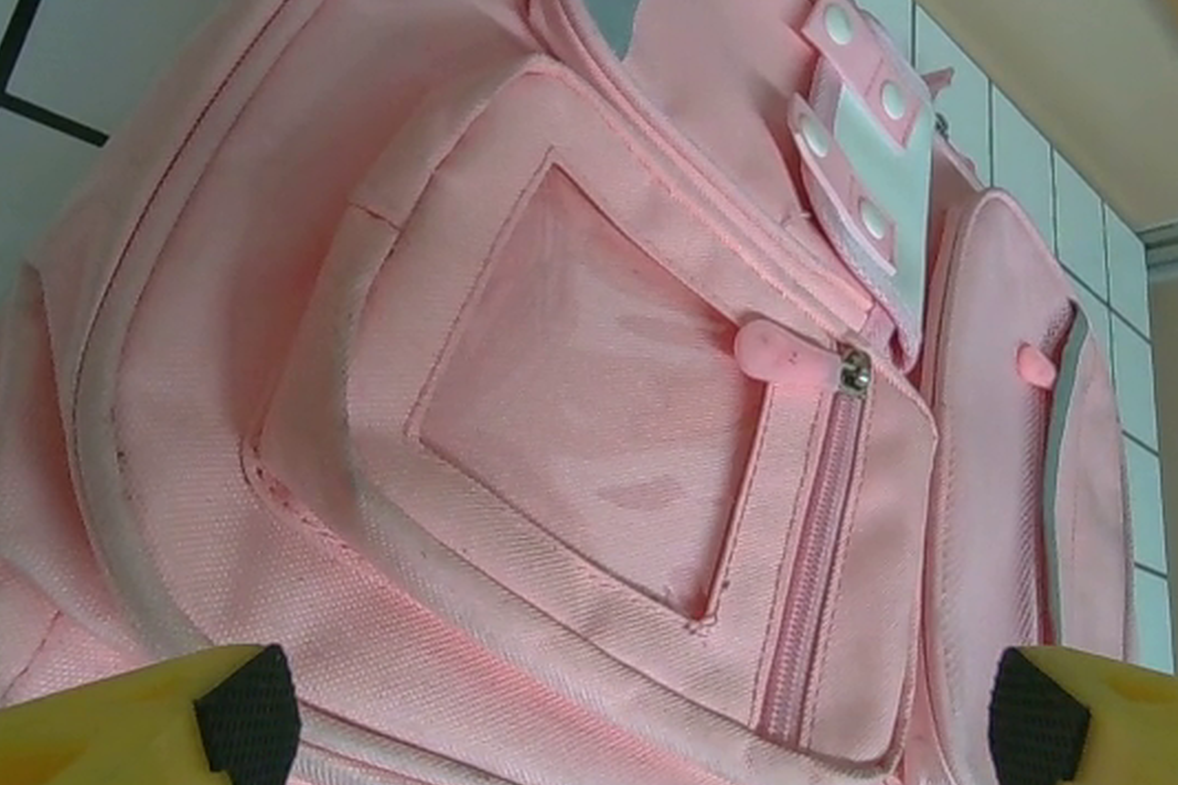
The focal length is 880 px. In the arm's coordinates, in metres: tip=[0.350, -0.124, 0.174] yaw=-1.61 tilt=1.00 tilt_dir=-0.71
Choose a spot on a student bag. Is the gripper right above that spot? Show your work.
Student bag: pixel (592, 386)
Where the gripper would land: (374, 657)
Gap right in the picture ≈ 0.042 m
Gap up in the picture ≈ 0.051 m
Picture right, in the arm's axes = (cos(yaw), sin(yaw)) = (cos(-1.61), sin(-1.61)) = (-0.039, -0.999)
Picture up, in the arm's axes = (-sin(yaw), cos(yaw)) = (0.999, -0.039)
Move = gap right × picture right + gap up × picture up = 0.042 × (-0.039, -0.999) + 0.051 × (0.999, -0.039) = (0.049, -0.044) m
Goal = tip + move = (0.350, -0.124) + (0.049, -0.044) = (0.399, -0.168) m
Distance to move = √(0.049² + (-0.044)²) = 0.066 m
Lined up (within 0.02 m)? 0.066 ≥ 0.02, so no
